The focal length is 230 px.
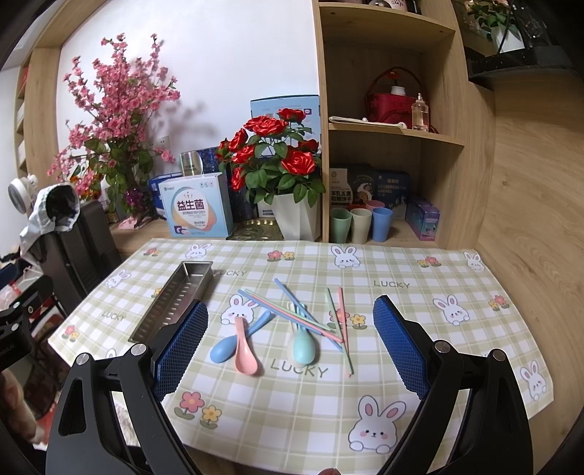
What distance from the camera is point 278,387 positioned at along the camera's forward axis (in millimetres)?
298

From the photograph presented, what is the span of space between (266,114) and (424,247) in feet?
2.496

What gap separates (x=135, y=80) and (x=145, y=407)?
135.2 centimetres

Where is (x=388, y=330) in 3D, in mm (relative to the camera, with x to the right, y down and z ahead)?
(46, 41, 91)

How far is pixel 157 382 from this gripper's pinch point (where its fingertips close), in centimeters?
8.6

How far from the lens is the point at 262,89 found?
795 millimetres

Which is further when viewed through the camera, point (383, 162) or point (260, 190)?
point (383, 162)

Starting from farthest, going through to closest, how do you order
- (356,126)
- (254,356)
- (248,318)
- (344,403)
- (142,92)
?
(142,92) > (356,126) > (248,318) > (254,356) > (344,403)

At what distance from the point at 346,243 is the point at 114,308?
727 millimetres

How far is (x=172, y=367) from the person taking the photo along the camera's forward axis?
6.9cm

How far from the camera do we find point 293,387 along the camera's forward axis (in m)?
0.296

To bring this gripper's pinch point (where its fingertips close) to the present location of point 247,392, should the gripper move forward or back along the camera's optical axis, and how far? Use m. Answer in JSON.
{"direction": "forward", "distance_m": 0.161}

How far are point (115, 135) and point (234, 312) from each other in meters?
0.959

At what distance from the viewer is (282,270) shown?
58.1cm

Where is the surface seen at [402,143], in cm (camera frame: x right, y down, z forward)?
(47.6, -41.2, 78.7)

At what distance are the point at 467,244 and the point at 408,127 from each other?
1.436 feet

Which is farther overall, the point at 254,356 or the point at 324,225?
the point at 324,225

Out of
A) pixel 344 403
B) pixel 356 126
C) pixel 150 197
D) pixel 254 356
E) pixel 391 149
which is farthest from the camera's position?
pixel 150 197

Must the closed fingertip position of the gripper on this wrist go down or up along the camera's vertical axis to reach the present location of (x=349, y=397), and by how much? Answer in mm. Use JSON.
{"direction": "down", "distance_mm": 196}

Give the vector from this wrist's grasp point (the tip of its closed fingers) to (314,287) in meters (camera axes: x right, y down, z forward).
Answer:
(0.059, 0.066, 0.382)

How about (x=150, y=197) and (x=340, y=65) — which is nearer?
(x=340, y=65)

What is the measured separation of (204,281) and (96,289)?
1.327 ft

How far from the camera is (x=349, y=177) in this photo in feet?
2.517

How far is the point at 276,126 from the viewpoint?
476mm

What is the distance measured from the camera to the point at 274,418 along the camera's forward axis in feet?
0.822

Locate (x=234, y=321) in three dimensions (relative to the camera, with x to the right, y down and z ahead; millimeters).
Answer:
(-104, 152, 409)

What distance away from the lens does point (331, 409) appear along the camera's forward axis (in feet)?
0.843
